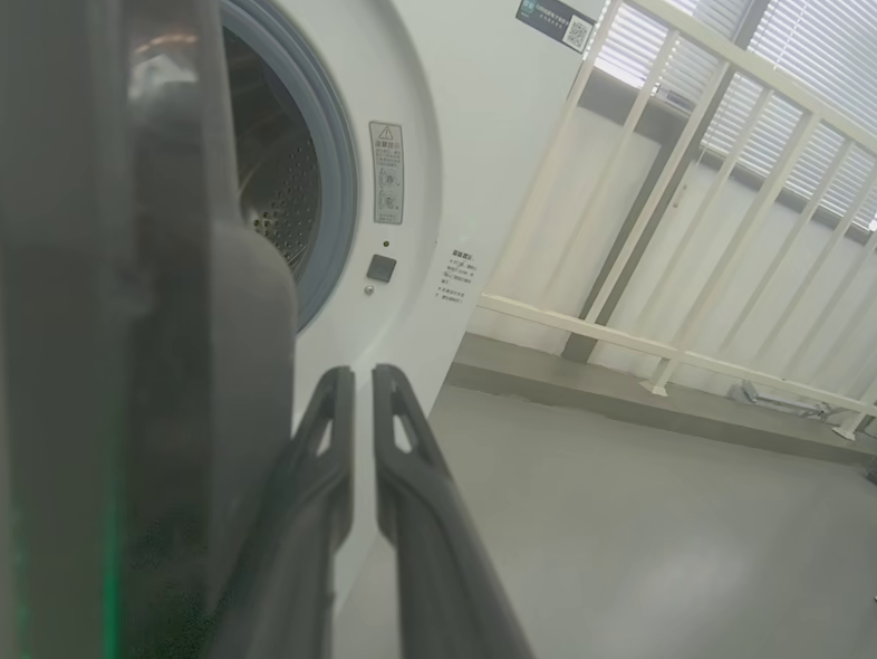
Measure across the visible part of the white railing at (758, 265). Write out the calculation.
True span ≈ 82.7 cm
Endpoints: (708, 370), (835, 110)
Span in pixels = √((835 − 708)² + (370 − 110)²) = 289 px
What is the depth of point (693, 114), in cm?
146.8
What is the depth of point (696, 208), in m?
1.591
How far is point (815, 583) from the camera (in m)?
1.184
